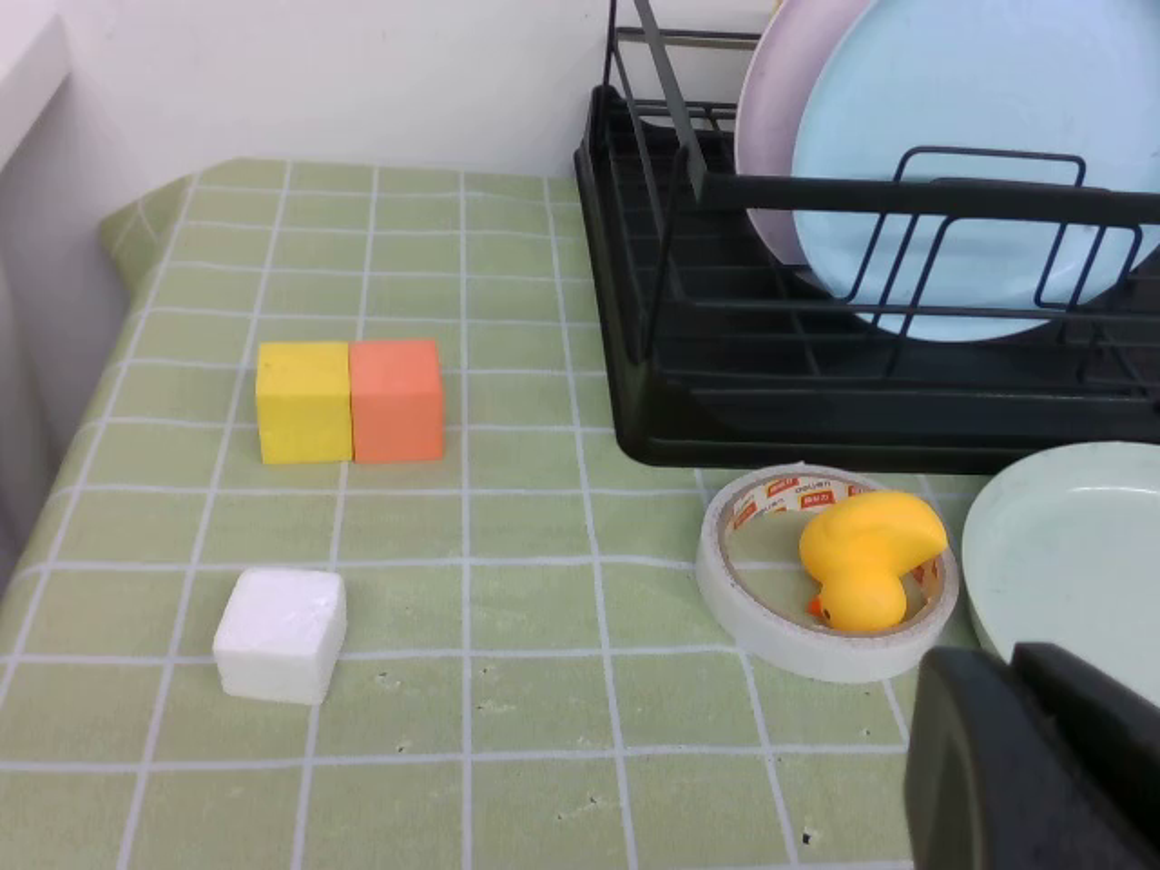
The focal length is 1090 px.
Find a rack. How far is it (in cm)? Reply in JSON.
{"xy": [738, 367], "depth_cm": 49.6}
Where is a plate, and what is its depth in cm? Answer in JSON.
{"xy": [981, 73], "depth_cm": 47.4}
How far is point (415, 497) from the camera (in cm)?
44.9
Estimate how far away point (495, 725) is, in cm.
36.6
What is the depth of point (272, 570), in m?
0.38
